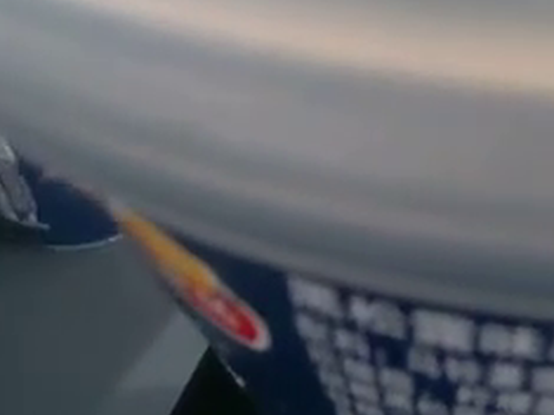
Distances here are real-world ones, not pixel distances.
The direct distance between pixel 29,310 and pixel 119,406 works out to 5 centimeters.
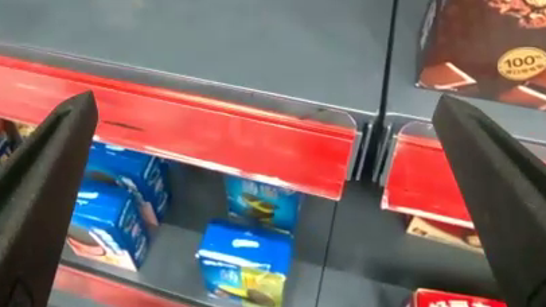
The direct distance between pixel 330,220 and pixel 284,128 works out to 42 centimeters.
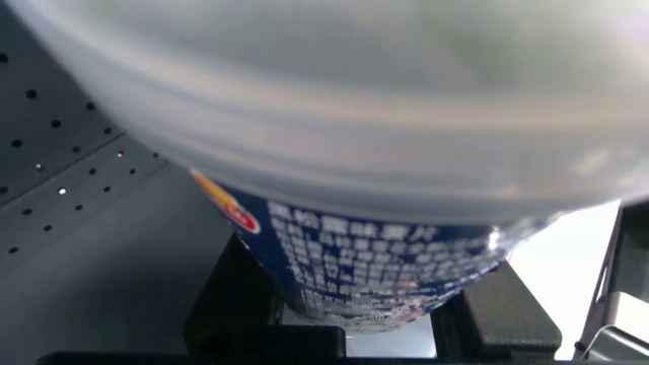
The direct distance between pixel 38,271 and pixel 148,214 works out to 9 centimeters.
